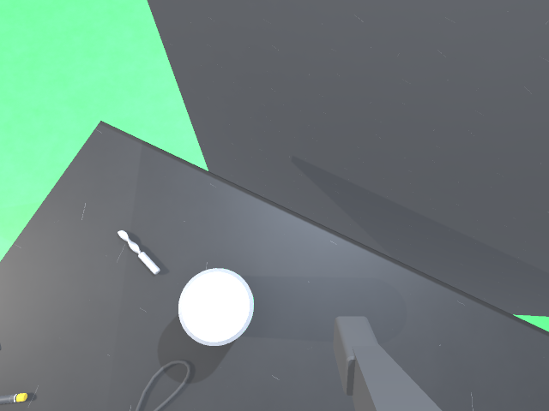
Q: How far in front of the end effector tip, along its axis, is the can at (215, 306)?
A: 0.211 meters
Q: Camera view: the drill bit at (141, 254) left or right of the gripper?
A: Left
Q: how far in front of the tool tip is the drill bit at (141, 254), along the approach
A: 0.325 meters
